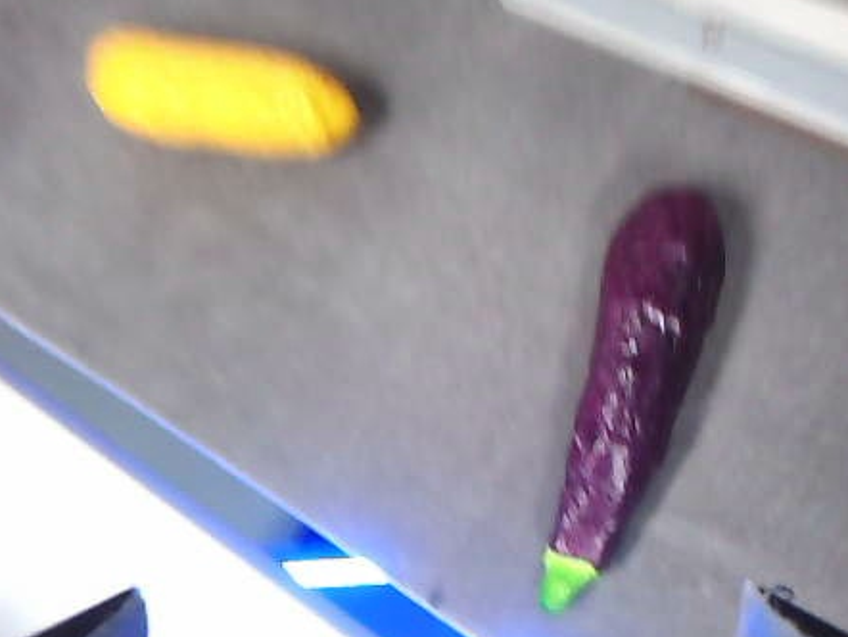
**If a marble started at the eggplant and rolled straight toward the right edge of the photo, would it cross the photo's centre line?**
No

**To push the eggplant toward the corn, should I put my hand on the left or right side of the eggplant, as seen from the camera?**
Right

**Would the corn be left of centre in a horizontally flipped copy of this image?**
No

